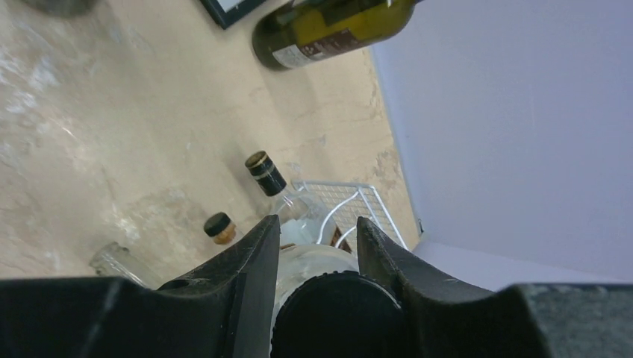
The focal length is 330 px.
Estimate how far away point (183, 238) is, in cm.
37.3
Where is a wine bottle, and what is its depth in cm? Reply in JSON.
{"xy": [313, 30], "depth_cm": 34.2}
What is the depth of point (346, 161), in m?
0.559
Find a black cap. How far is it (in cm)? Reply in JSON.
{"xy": [260, 165], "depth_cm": 36.8}
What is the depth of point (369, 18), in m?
0.301
